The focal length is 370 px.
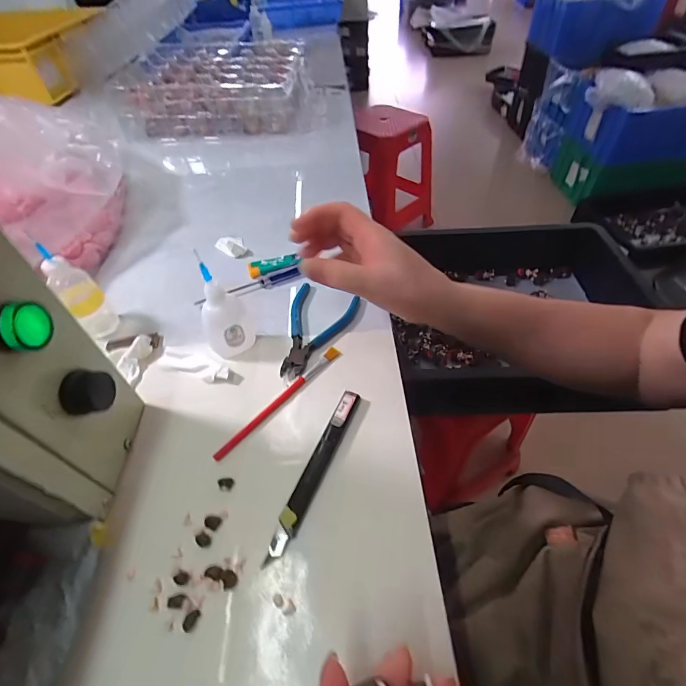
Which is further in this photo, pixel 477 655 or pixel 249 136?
pixel 249 136

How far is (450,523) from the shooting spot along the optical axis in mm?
398

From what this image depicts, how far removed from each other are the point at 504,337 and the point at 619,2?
7.939ft

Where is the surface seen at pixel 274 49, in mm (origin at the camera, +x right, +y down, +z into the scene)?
(-144, -614, 776)

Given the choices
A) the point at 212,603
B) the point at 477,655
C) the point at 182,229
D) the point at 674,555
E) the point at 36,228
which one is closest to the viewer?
the point at 674,555

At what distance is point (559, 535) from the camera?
0.34 metres

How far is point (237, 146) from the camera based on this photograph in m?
0.72

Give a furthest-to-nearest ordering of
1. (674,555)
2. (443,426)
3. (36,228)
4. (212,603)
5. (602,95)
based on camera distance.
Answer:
(602,95) > (443,426) > (36,228) > (212,603) > (674,555)

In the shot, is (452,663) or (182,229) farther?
(182,229)

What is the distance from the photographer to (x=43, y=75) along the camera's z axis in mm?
835

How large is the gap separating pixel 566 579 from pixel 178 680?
0.30m

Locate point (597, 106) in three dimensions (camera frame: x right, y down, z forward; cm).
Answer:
(109.4, -101.8, 159.3)

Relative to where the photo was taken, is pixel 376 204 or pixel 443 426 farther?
pixel 376 204

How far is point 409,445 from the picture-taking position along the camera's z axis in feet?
1.00

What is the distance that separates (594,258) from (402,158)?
102.1 cm

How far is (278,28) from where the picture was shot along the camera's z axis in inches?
48.56

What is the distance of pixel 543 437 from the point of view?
0.89 meters

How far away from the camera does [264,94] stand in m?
0.66

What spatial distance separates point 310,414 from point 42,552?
200mm

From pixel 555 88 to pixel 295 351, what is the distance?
2192 mm

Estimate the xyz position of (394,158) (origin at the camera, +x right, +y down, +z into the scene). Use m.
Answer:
(0.220, -0.790, 1.591)

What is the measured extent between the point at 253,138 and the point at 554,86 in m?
1.83

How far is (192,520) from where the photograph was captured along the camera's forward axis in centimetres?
26.8
